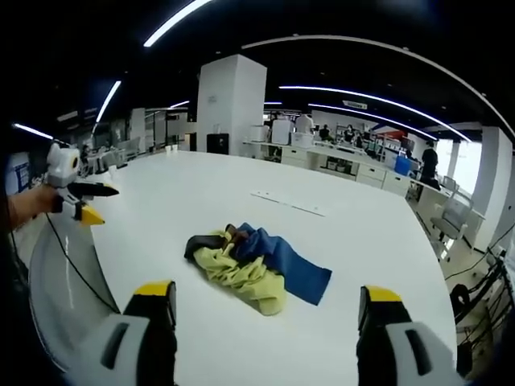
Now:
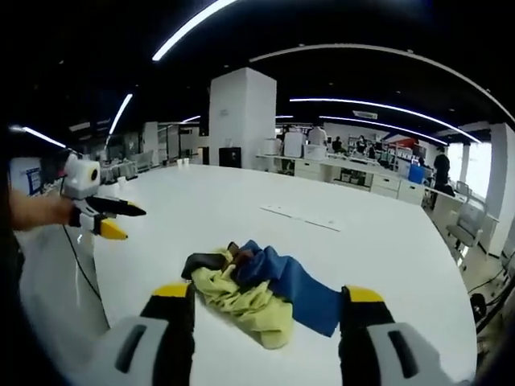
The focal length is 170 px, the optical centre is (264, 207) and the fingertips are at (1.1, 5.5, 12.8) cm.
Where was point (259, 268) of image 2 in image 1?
[254, 247]
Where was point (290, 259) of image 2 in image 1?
[280, 239]
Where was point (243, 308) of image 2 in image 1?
[243, 280]
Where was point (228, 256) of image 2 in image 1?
[227, 236]
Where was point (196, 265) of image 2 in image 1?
[198, 246]
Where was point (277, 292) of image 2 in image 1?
[270, 266]
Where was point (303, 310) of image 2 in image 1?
[293, 282]
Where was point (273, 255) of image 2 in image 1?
[265, 235]
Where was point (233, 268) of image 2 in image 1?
[232, 247]
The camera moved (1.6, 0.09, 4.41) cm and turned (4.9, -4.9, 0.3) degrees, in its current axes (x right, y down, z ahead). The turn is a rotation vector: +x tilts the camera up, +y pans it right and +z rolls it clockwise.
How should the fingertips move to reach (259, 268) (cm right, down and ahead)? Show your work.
In image 1: (254, 247)
Lens distortion: small
Without the rotation = (254, 247) rotated by (-4.9, 4.9, -0.3) degrees = (269, 263)
Parallax in x = 269 - 259 = 10 px
Pixels from centre = 269 - 264 = 5 px
Depth = (focal length * move right - pixels from centre * move ahead) / parallax = (170 * 1.6 - 5 * 4.41) / 10 = (272 - 22.05) / 10 = 249.95 / 10 = 25.0 cm
Right of the camera ≈ -0.8 cm
Down from the camera ≈ 9.5 cm
From the fingertips = (right, down, depth) - fingertips = (-0.8, 9.5, 25.0) - (1.1, 5.5, 12.8) = (-1.9, 4.0, 12.2) cm
Would the fingertips close on that exact spot? no
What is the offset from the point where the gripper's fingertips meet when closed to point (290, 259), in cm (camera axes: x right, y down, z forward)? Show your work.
In image 1: (280, 239)
Lens distortion: small
Without the rotation = (280, 239) rotated by (-4.9, 4.9, -0.3) degrees = (296, 255)
Parallax in x = 296 - 290 = 6 px, too small to triangulate
Estimated depth ≈ 29.9 cm
Right of the camera ≈ 4.8 cm
Down from the camera ≈ 9.5 cm
From the fingertips = (right, down, depth) - fingertips = (4.8, 9.5, 29.9) - (1.1, 5.5, 12.8) = (3.7, 4.0, 17.1) cm
Would the fingertips close on that exact spot? no
